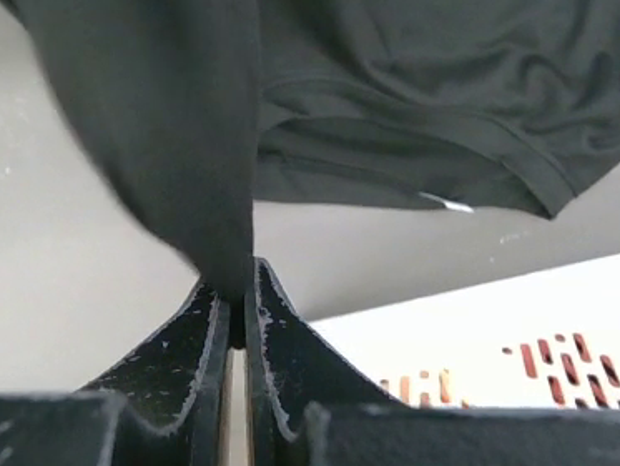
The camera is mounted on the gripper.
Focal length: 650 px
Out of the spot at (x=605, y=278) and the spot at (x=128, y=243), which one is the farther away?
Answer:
spot at (x=605, y=278)
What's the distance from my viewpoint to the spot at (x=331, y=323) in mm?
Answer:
364
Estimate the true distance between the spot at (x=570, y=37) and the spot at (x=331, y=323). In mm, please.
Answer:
191
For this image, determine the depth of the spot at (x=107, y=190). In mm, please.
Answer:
289
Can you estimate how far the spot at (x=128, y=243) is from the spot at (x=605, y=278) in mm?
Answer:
284
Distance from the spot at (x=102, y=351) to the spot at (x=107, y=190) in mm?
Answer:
88
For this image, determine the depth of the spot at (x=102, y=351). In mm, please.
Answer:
325
